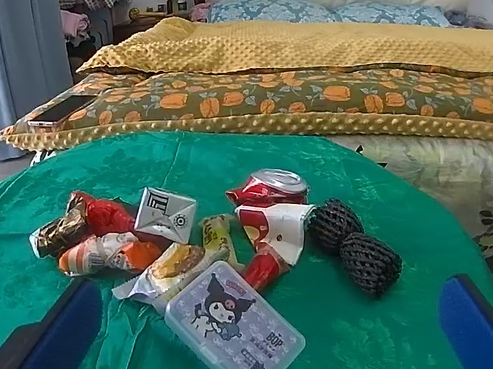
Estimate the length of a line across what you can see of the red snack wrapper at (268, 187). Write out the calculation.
Real size ~ 7.6 cm
Edges: (239, 187), (307, 187)
Size in the image = 307 - 239 = 68 px
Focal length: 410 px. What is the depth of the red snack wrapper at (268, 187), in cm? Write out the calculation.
Distance = focal length * real size / size in the image = 410 * 7.6 / 68 = 45.8 cm
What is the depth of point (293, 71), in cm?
102.1
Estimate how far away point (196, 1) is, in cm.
239.6
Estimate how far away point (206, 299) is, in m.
0.27
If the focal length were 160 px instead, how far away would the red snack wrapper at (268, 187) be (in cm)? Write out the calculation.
Distance = focal length * real size / size in the image = 160 * 7.6 / 68 = 17.9 cm
